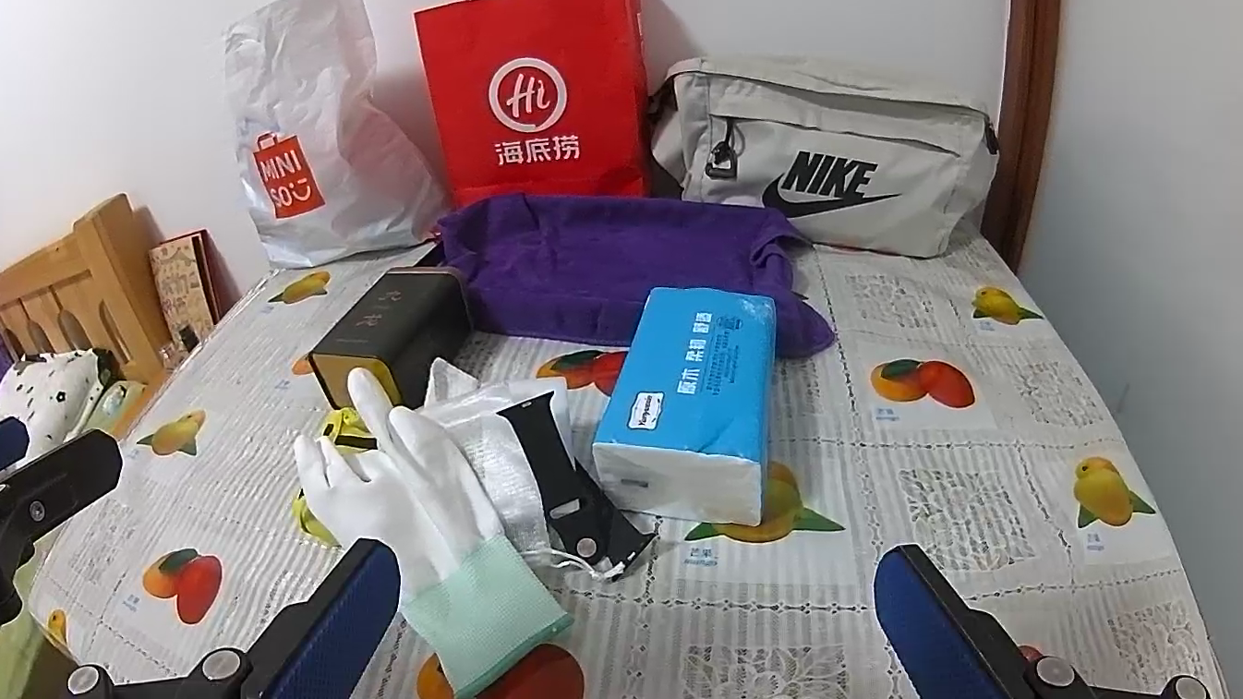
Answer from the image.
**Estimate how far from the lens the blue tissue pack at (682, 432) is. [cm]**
28.9 cm

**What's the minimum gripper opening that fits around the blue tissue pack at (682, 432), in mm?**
86 mm

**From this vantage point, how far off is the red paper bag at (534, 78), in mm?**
532 mm

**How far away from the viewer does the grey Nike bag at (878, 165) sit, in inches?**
19.7 in

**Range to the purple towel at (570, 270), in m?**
0.538 m

